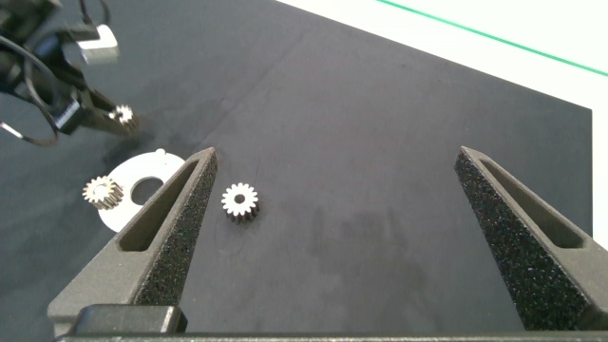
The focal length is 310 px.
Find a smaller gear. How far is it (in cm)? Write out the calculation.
Pixel: (241, 207)
Opposite edges: (223, 205), (258, 199)
Span in the image = √((258 − 223)² + (205 − 199)²) = 36 px
Actual span ≈ 4.9 cm
Distance from the camera = focal length × actual span / span in the image = 310 × 4.9 / 36 = 42.2 cm
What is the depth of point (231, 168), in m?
0.496
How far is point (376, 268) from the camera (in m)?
0.425
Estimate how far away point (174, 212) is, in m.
0.089
